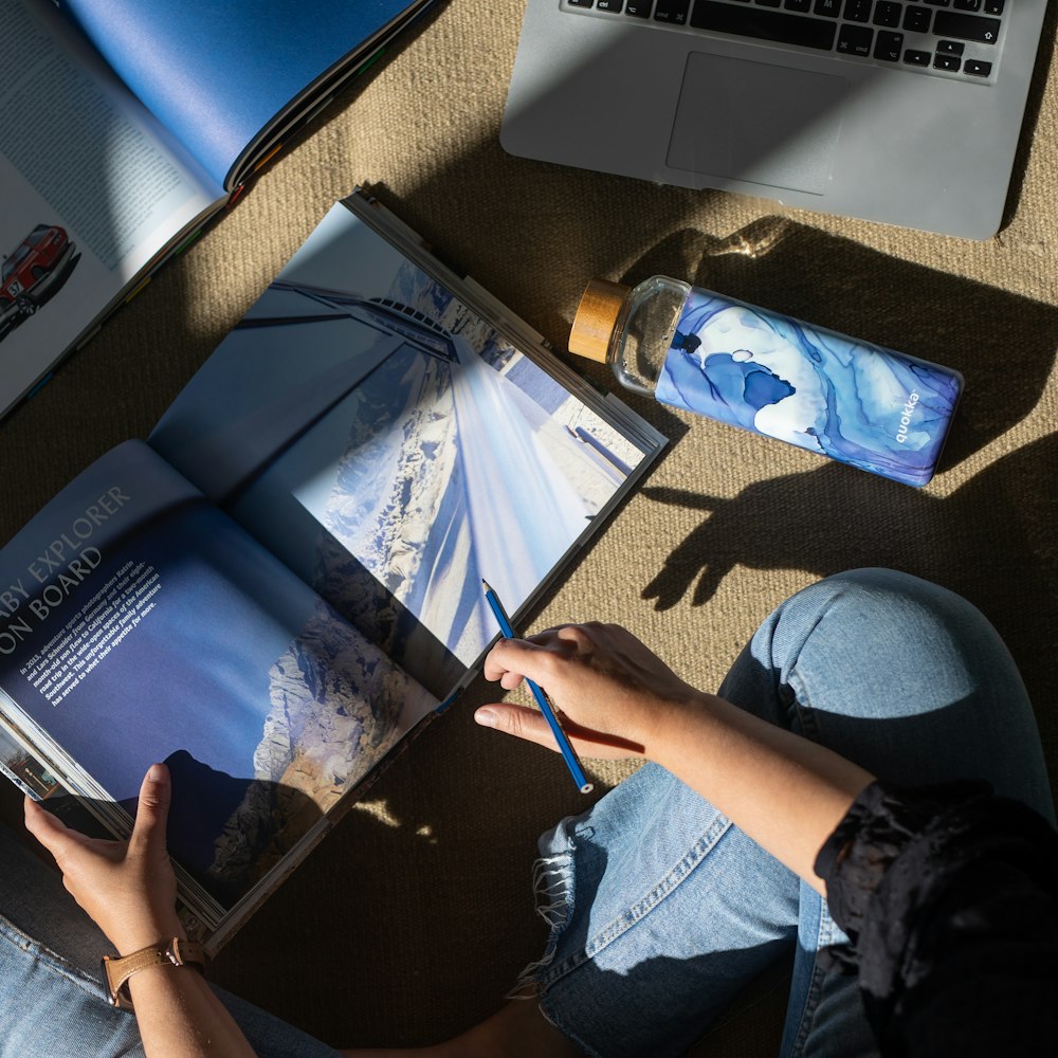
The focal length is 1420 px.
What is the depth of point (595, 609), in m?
0.89
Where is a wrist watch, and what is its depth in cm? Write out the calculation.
Pixel: (148, 960)
Opposite edges: (107, 982), (200, 944)
Size in the image = √((200 − 107)² + (982 − 944)²) = 100 px
Real size ≈ 5.8 cm
Distance from the camera = focal length × real size ÷ size in the image = 1420 × 5.8 ÷ 100 = 82.4 cm
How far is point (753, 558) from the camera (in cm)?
88.0
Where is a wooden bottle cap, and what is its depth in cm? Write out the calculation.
Pixel: (597, 318)
Opposite edges: (583, 356), (609, 280)
Size in the image = √((609 − 583)² + (356 − 280)²) = 80 px
Real size ≈ 4.7 cm
Distance from the camera = focal length × real size ÷ size in the image = 1420 × 4.7 ÷ 80 = 83.4 cm
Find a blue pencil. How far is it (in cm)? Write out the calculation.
Pixel: (541, 697)
Opposite edges: (484, 581), (587, 792)
Size in the image = √((587 − 484)² + (792 − 581)²) = 235 px
Real size ≈ 12.8 cm
Distance from the camera = focal length × real size ÷ size in the image = 1420 × 12.8 ÷ 235 = 77.3 cm
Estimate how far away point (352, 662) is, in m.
0.86
